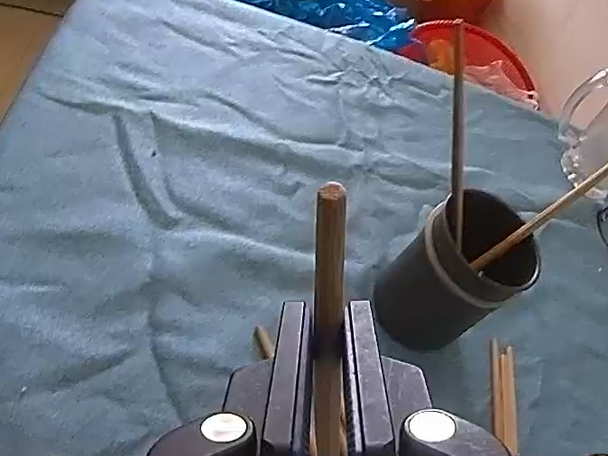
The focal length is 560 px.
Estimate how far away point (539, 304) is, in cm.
47.5
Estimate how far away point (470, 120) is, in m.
0.63
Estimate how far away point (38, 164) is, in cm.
35.9
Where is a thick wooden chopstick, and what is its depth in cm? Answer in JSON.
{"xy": [514, 239], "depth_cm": 36.4}
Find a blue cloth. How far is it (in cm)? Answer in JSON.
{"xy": [133, 218], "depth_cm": 36.6}
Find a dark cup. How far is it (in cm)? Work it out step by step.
Pixel: (429, 296)
Edge pixels: (421, 229), (483, 318)
Size in the image = sqrt((483 - 421)^2 + (318 - 229)^2) = 108 px
Actual size: about 7.2 cm
Distance = focal length * actual size / size in the image = 560 * 7.2 / 108 = 37.3 cm
